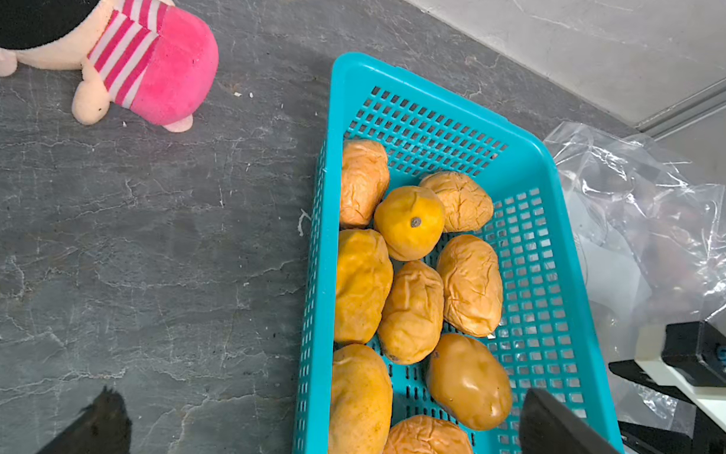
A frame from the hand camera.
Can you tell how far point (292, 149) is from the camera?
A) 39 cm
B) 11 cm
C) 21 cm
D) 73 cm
A
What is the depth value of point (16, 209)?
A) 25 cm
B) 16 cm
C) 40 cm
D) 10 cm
A
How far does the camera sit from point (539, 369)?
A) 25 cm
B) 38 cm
B
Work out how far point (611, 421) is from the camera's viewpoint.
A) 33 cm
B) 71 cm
A
